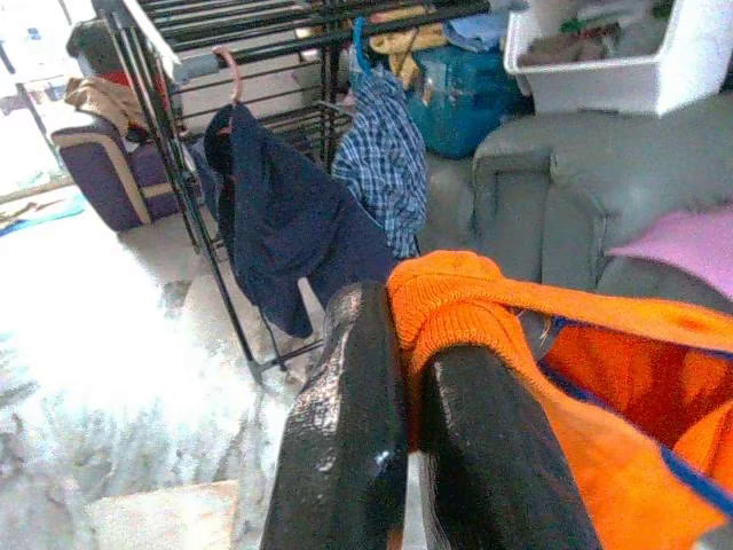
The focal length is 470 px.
> Along the viewing direction, how far away is the surface at (436, 371)?
About 66mm
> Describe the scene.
Two black gripper fingers hold an orange knitted garment with blue trim. Behind it, a dark garment and a blue checked one hang from a black metal rack. A grey sofa, a white bin and other household items are in the background.
> Between the surface at (127, 54) and the surface at (329, 362), what's closest to the camera?
The surface at (329, 362)
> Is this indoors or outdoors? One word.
Indoors
> What is the depth value of the orange garment at (458, 305)?
About 76mm
> How far is the orange garment at (458, 305) located from the surface at (156, 488)?
About 1078mm
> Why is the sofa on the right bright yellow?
The sofa on the right is grey, not yellow.
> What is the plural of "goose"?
It's "geese".
